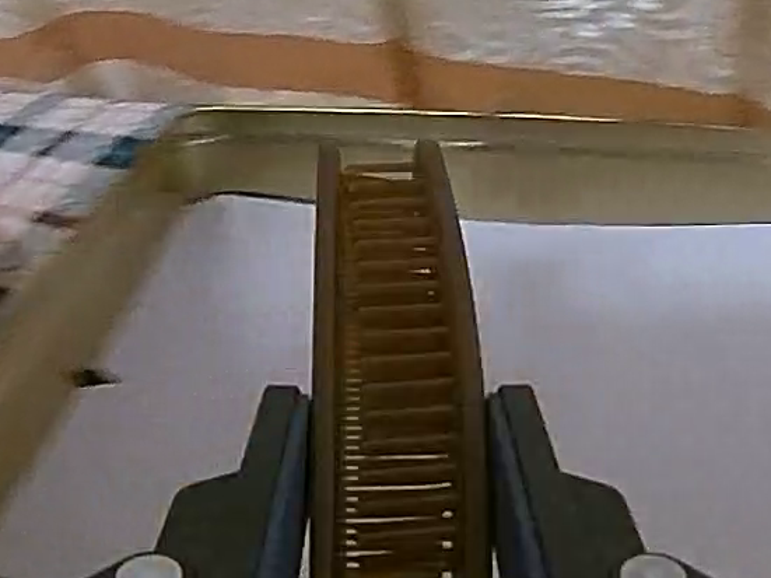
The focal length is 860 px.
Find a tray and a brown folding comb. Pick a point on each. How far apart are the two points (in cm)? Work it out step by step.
Tray: pixel (517, 170), depth ≈ 29.9 cm
Brown folding comb: pixel (399, 441), depth ≈ 11.5 cm
Offset in the image plane ≈ 6.0 cm
Depth offset = 29.9 - 11.5 = 18.4 cm
Straight-line distance = √(offset in the image plane² + depth offset²) = √(6.0² + 18.4²) = 19.4 cm
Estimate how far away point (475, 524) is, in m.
0.105
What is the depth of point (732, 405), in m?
0.230
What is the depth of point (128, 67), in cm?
45.2
